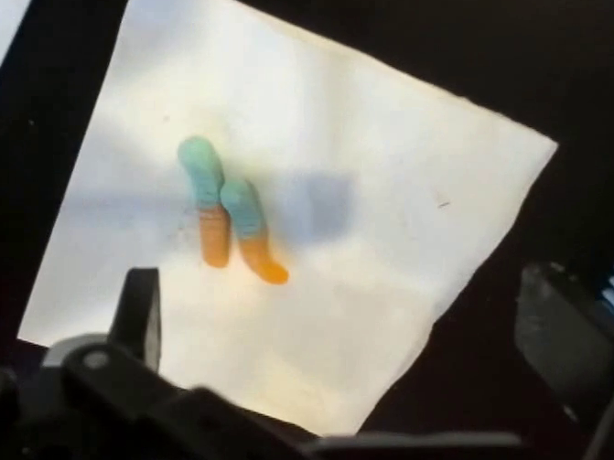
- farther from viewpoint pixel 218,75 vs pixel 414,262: pixel 414,262
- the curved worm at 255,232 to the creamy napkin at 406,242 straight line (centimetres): 6
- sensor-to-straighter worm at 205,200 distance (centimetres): 26
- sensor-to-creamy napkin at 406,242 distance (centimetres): 28
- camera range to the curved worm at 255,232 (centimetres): 27
